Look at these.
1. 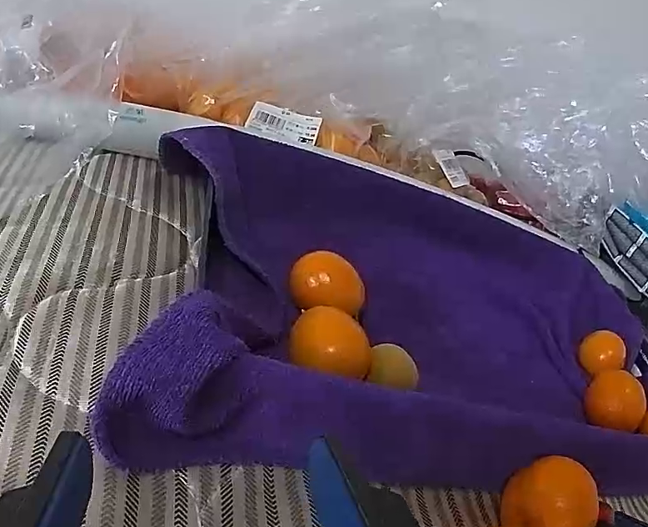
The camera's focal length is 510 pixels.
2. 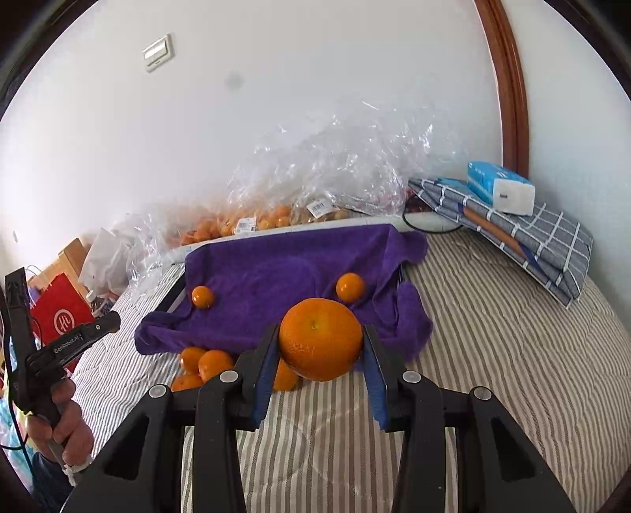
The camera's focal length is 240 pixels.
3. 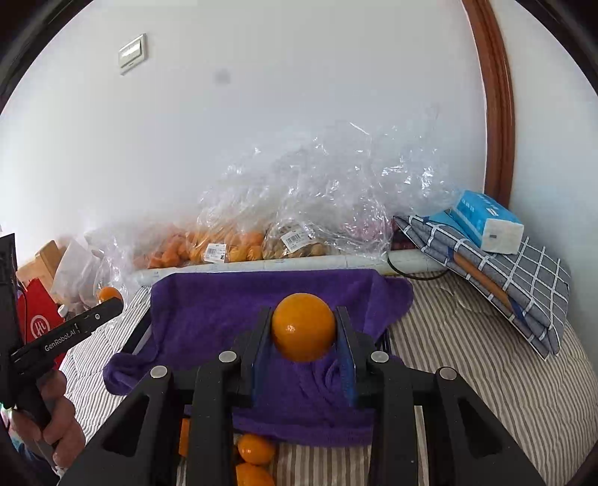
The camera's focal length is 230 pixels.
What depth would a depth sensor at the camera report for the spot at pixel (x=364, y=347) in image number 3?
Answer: 85 mm.
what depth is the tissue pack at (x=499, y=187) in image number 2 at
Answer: 291 mm.
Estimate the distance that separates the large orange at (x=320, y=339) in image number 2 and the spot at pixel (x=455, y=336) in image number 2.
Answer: 178 mm.
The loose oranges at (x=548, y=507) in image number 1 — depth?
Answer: 163 mm.
